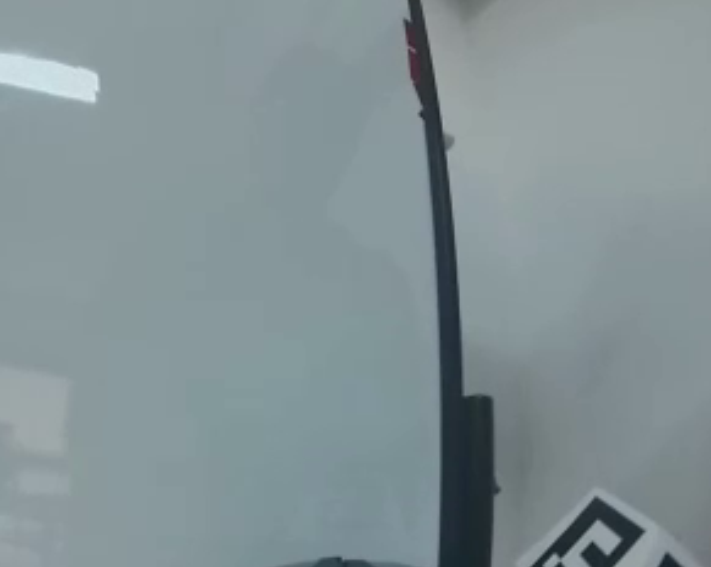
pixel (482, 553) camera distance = 19 cm.
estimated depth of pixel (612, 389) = 60 cm.
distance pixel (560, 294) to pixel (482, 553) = 70 cm.
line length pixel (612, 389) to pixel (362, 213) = 65 cm.
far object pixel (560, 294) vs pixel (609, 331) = Pixel (560, 294).
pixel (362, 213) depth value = 25 cm.
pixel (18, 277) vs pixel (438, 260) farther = Pixel (438, 260).
